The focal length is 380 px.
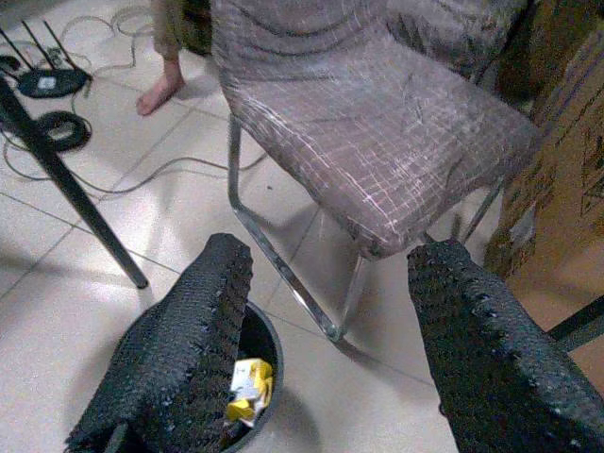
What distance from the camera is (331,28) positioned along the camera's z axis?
720 mm

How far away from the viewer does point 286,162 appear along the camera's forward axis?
1.967ft

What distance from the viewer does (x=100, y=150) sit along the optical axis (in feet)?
3.737

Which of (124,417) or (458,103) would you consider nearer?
(124,417)

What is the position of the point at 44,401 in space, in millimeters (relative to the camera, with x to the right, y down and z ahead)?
(-491, 342, 729)

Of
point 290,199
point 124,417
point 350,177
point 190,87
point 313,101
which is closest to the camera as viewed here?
point 124,417

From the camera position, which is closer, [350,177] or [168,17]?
[350,177]

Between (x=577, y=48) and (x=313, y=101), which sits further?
(x=577, y=48)

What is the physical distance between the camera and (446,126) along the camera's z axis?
0.613 m

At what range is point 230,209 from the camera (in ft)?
3.379

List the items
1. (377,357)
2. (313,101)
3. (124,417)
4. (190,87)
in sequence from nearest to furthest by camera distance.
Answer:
1. (124,417)
2. (313,101)
3. (377,357)
4. (190,87)

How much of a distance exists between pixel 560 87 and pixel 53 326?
131.2cm

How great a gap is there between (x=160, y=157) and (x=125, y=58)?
0.556m

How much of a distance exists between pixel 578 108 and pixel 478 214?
0.937 ft

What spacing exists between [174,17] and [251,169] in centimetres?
48.8

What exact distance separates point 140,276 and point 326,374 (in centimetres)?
45.8

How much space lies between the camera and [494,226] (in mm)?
1007

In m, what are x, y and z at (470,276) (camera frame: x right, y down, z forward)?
(0.035, 0.011, 0.079)

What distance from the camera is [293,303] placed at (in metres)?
0.878

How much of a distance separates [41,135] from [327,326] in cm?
62.4

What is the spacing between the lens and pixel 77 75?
1.314 m

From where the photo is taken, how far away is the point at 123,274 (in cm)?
89.9

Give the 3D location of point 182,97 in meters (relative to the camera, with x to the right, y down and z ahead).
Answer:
(-0.405, -0.422, 1.293)
